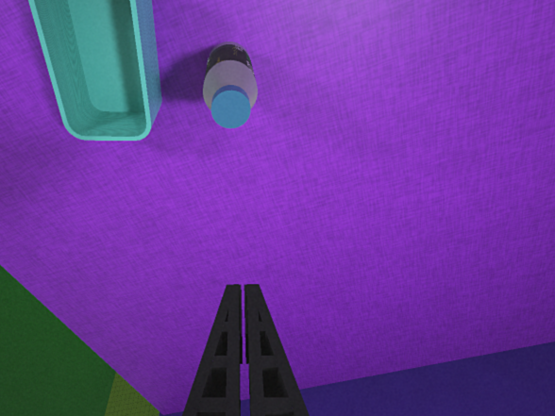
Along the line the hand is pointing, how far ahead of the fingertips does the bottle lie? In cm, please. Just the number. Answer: 18.2
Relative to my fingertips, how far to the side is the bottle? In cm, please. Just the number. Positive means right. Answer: -0.8
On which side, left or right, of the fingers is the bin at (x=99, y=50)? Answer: left
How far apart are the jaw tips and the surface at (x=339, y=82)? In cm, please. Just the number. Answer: 32.6
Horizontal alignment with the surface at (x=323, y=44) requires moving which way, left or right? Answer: right
